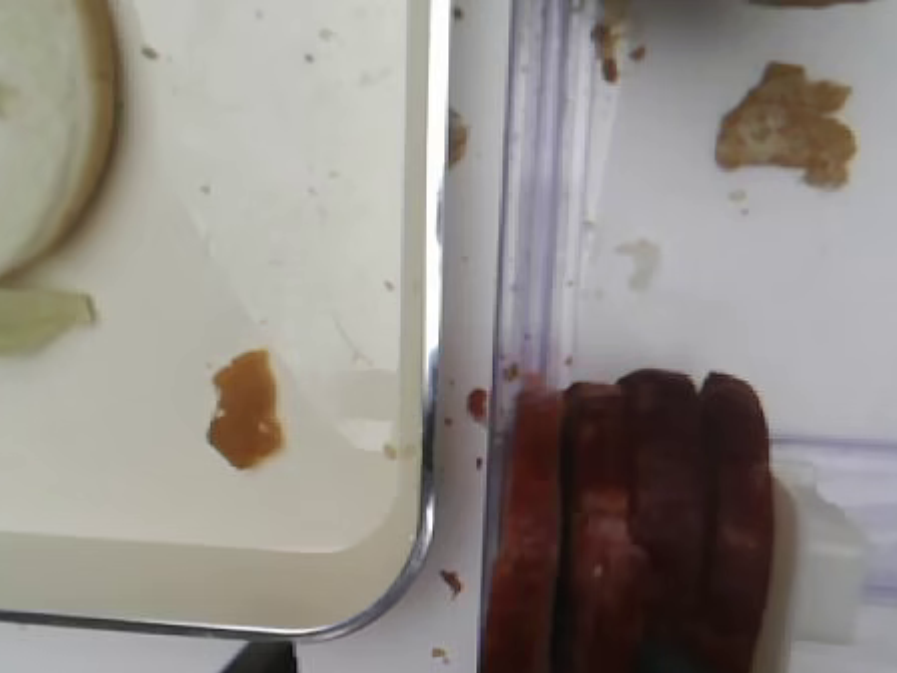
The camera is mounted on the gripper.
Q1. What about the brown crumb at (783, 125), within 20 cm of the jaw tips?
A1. Yes.

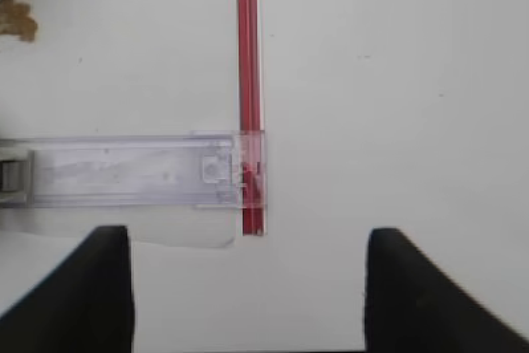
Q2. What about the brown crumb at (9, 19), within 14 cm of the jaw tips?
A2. No.

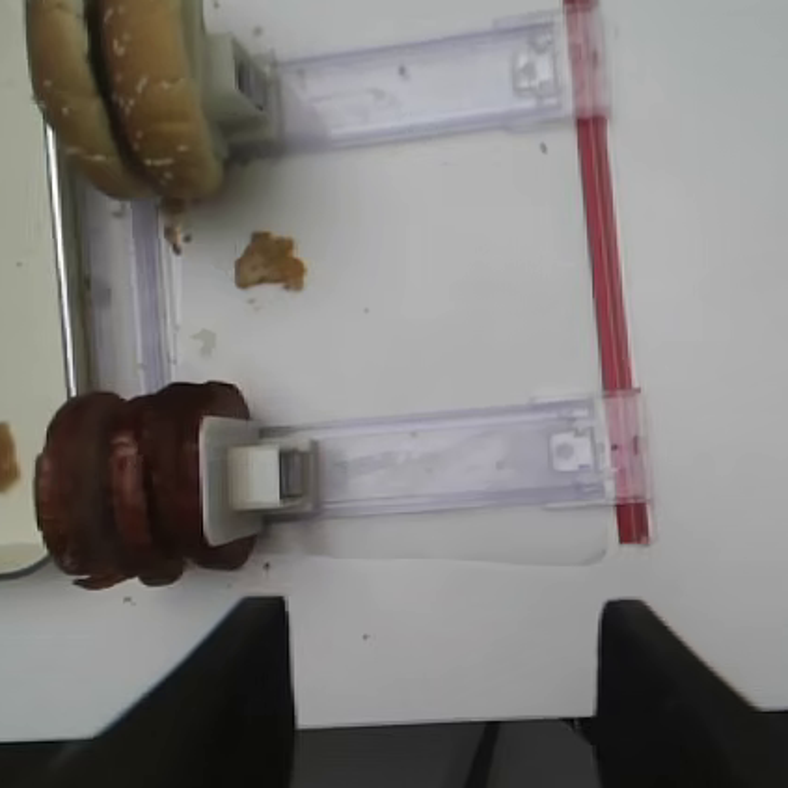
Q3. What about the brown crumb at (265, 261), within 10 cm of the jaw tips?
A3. No.

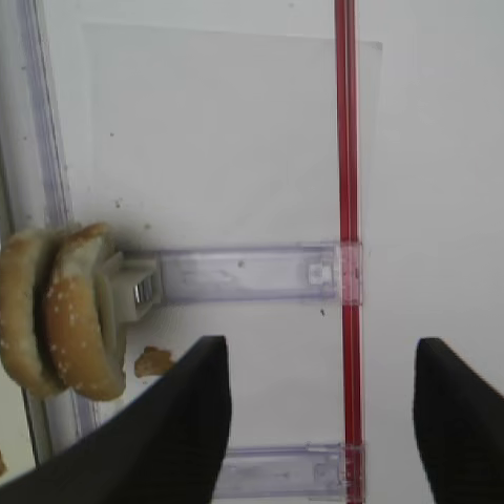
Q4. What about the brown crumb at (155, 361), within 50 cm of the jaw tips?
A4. Yes.

